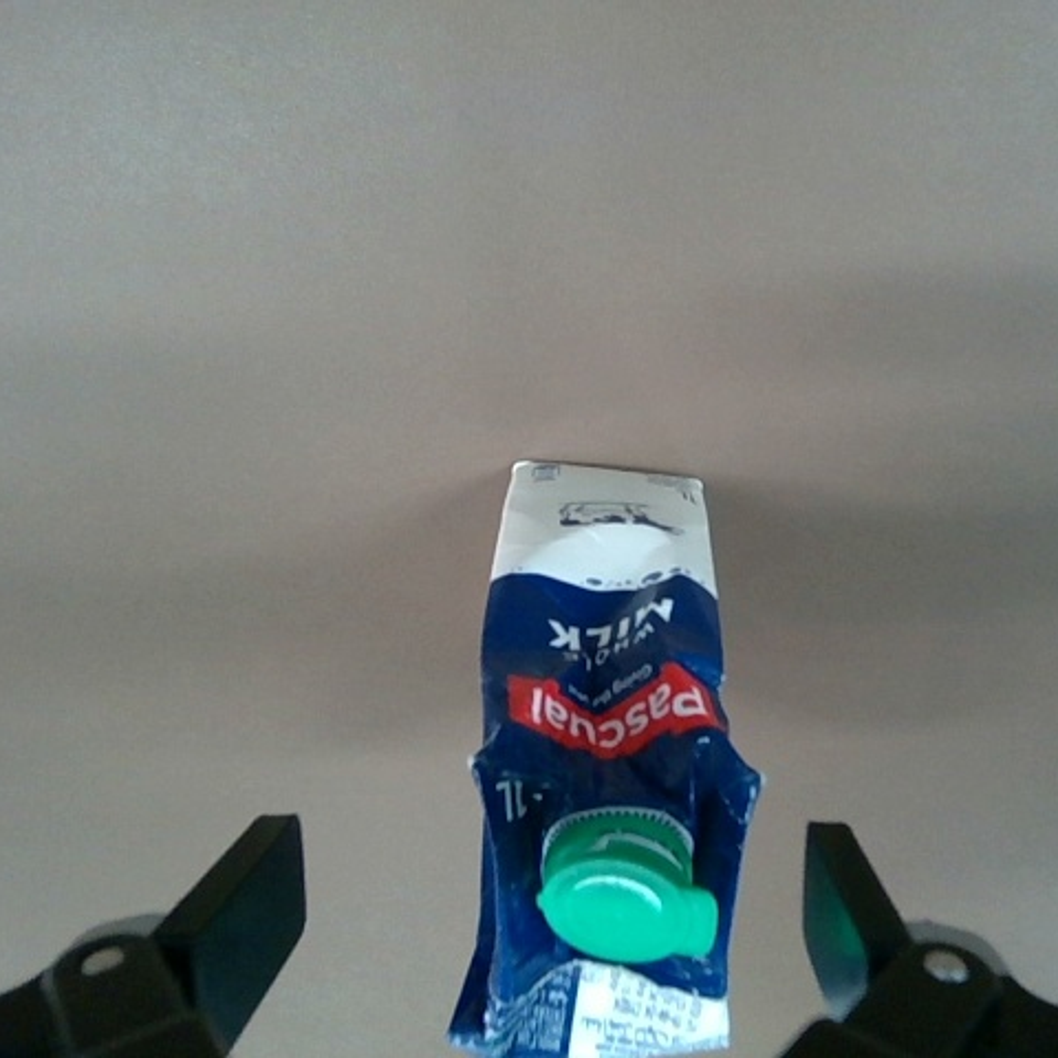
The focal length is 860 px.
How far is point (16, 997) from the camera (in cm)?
10.7
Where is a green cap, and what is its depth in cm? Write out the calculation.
Pixel: (620, 898)
Edge pixels: (543, 884), (691, 884)
Apparent size = 691 - 543 = 148 px
Physical size: about 2.8 cm
Depth = focal length * physical size / apparent size = 860 * 2.8 / 148 = 16.3 cm
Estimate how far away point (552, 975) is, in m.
0.177
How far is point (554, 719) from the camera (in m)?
0.182
